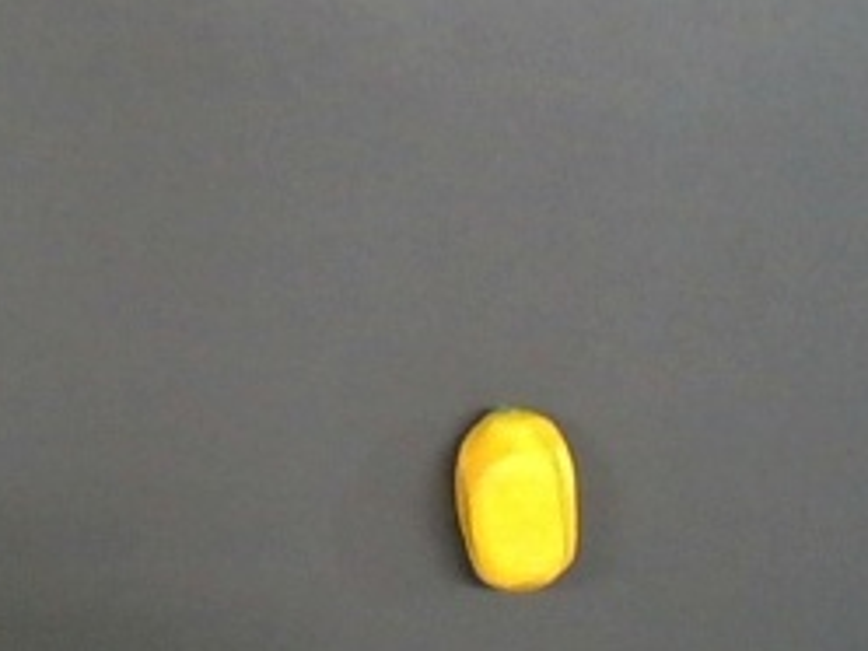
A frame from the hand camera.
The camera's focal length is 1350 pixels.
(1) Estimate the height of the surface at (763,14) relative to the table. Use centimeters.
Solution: It's 0.0 cm up.
